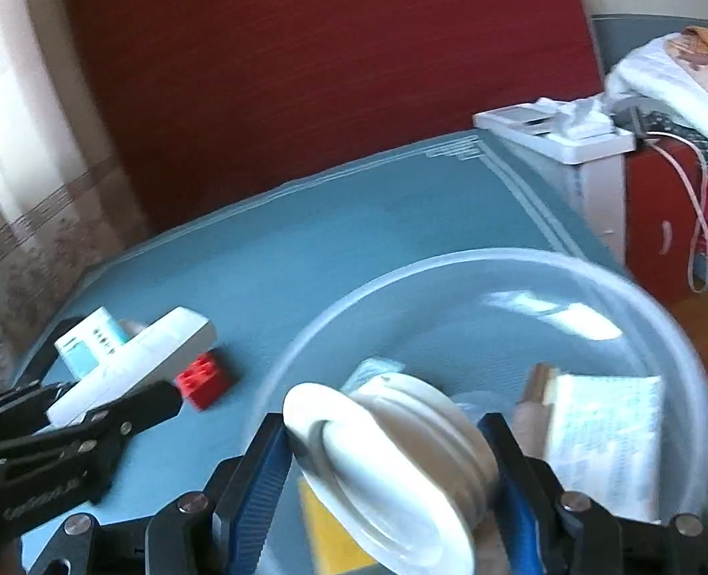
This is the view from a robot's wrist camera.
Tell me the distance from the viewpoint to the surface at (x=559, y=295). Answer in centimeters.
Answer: 21.0 cm
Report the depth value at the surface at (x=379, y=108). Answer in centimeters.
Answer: 120.3 cm
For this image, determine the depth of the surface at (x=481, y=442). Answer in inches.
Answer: 3.5 in
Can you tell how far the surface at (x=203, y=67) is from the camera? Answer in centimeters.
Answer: 108.6 cm
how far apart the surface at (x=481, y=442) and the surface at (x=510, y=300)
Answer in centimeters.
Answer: 15.9 cm
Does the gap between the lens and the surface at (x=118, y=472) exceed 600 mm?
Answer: nope
